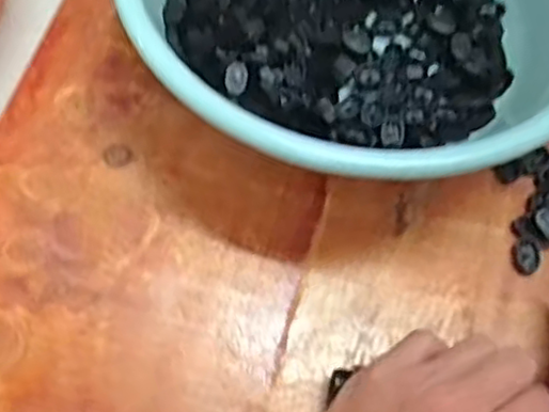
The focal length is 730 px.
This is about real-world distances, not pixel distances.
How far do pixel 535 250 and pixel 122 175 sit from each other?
0.261m

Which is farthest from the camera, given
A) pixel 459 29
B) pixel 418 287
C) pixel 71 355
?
pixel 459 29

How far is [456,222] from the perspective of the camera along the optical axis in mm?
474

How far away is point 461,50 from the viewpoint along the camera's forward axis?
0.506 m

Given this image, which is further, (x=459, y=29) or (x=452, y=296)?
(x=459, y=29)

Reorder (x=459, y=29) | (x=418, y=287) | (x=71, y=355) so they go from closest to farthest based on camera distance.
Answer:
(x=71, y=355) < (x=418, y=287) < (x=459, y=29)

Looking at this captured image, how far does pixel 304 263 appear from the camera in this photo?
45.5cm

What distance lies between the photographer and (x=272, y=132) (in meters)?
0.379

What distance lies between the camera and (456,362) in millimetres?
376

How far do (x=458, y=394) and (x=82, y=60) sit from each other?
0.318m

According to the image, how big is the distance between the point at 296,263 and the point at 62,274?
14.3 cm

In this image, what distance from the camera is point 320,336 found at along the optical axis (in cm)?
44.0

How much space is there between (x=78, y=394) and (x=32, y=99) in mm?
198

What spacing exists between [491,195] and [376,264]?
3.58 inches

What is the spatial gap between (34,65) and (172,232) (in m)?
0.156

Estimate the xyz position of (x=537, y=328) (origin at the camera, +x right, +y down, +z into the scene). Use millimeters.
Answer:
(152, 71, 448)

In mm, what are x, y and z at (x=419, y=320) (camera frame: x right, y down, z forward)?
(84, 67, 445)

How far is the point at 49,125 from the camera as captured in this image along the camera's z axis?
0.466 metres

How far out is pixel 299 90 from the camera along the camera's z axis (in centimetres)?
48.0

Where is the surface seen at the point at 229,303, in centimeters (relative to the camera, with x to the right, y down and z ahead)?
(-2.8, 5.8, 43.4)

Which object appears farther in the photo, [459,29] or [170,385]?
[459,29]

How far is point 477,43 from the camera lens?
51.0cm

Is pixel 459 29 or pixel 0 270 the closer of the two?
pixel 0 270
